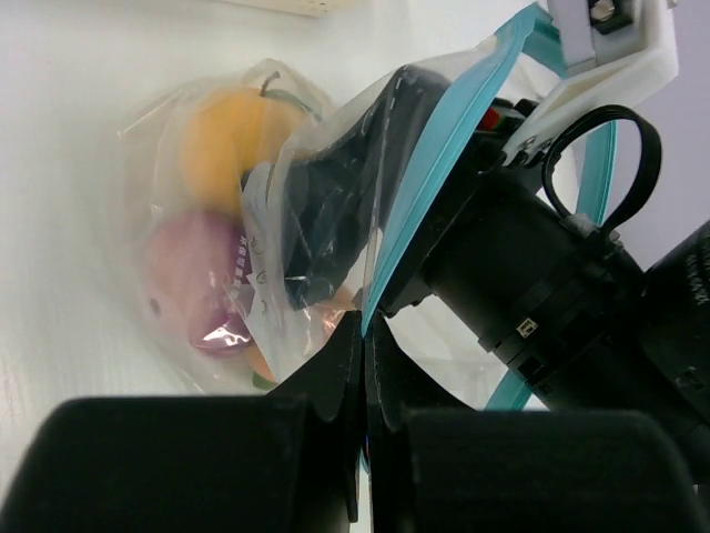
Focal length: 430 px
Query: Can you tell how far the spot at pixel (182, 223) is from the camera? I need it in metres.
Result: 0.253
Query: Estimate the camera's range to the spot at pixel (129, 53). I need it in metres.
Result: 0.260
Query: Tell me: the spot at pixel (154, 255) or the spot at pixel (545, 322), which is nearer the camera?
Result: spot at pixel (545, 322)
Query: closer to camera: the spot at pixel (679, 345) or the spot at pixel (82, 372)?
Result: spot at pixel (679, 345)
